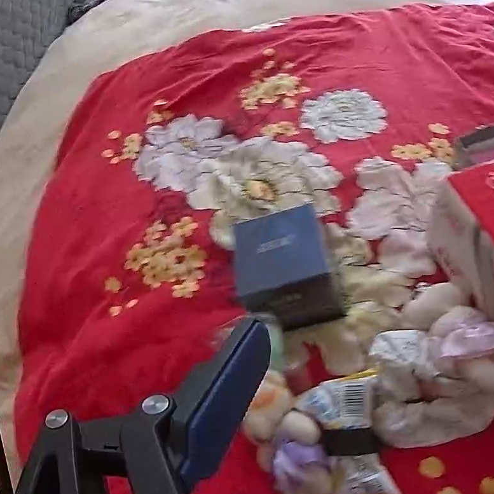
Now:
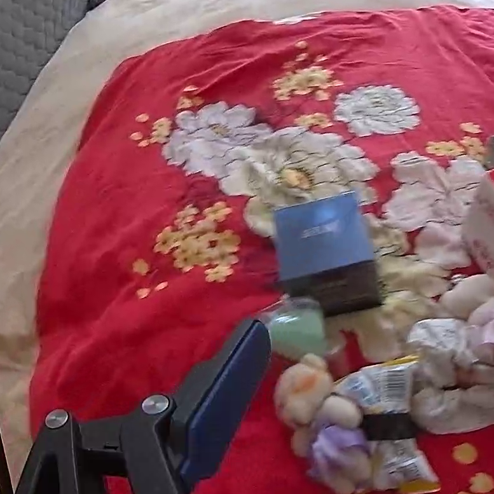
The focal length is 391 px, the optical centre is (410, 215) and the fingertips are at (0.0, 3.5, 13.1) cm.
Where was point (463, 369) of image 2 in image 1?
[425, 382]
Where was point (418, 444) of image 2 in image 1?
[380, 458]
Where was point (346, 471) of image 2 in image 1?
[305, 487]
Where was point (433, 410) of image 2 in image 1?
[394, 424]
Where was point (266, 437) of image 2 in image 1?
[233, 451]
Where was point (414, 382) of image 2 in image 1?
[375, 396]
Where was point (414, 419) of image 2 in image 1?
[376, 434]
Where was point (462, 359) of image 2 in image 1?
[423, 372]
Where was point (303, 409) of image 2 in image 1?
[263, 425]
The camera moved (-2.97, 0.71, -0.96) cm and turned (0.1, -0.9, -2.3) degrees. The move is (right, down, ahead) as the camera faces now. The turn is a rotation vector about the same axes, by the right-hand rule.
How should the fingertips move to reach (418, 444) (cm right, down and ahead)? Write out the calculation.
In image 1: (380, 458)
Lens distortion: too large to triangulate
Depth ≈ 25.6 cm
Right of the camera ≈ 0.6 cm
Down from the camera ≈ 17.0 cm
Offset = (right, down, depth) − fingertips = (0.6, 17.0, 25.6) − (0.0, 3.5, 13.1) = (0.6, 13.5, 12.5) cm
Would closing now pinch that exact spot? no
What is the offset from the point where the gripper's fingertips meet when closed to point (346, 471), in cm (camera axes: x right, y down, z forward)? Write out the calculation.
In image 1: (305, 487)
Lens distortion: too large to triangulate
Depth ≈ 21.0 cm
Right of the camera ≈ -4.1 cm
Down from the camera ≈ 16.4 cm
Offset = (right, down, depth) − fingertips = (-4.1, 16.4, 21.0) − (0.0, 3.5, 13.1) = (-4.1, 12.9, 7.9) cm
Would closing now pinch that exact spot? no
